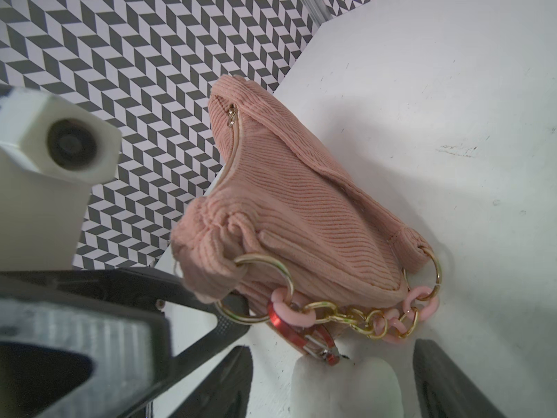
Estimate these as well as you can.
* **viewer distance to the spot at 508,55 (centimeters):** 17.1
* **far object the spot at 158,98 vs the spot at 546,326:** spot at 158,98
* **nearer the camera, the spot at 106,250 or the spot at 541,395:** spot at 541,395
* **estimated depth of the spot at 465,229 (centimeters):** 13.6
